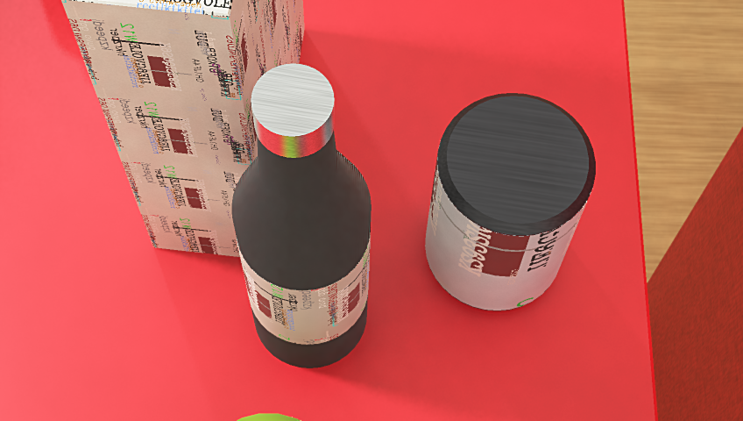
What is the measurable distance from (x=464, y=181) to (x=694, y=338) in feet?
2.376

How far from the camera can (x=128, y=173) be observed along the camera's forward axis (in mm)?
591

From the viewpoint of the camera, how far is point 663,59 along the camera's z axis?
1.680 meters

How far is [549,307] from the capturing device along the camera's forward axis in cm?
66.5

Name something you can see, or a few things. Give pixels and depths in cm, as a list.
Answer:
- can (506, 199): 56.9 cm

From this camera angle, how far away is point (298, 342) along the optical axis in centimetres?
61.1

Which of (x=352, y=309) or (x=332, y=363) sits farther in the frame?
(x=332, y=363)

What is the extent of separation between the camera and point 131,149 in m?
0.567

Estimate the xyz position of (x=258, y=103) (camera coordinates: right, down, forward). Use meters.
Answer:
(-0.041, -0.039, 0.450)

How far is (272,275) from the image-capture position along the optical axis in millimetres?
535

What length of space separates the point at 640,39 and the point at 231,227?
116.7 cm

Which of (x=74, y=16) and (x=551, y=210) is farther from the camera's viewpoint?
(x=551, y=210)

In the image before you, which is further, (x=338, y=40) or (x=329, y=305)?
(x=338, y=40)

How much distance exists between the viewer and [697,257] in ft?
4.017

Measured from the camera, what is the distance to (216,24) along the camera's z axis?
0.462 metres

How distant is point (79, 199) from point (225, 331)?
113 mm

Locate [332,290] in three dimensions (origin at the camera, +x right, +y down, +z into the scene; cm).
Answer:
(-1.7, 3.6, 55.3)

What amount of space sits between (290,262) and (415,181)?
0.616 feet
